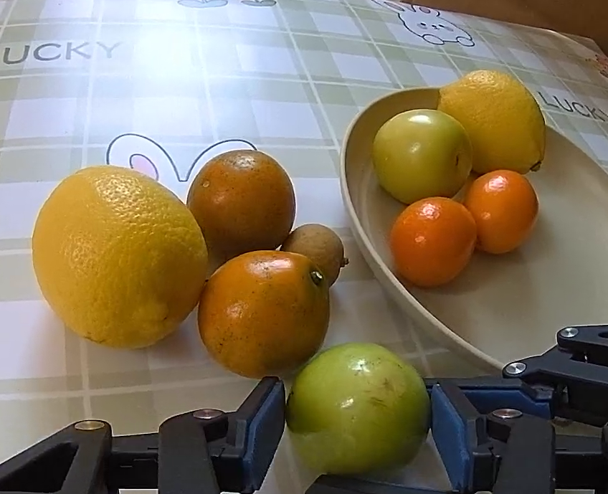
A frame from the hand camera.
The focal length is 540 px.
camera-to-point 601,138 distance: 385 mm
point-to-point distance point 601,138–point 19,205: 411 mm
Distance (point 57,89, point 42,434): 182 mm
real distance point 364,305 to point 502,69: 294 mm
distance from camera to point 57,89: 256 mm
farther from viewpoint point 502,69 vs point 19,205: point 502,69
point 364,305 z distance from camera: 218 mm
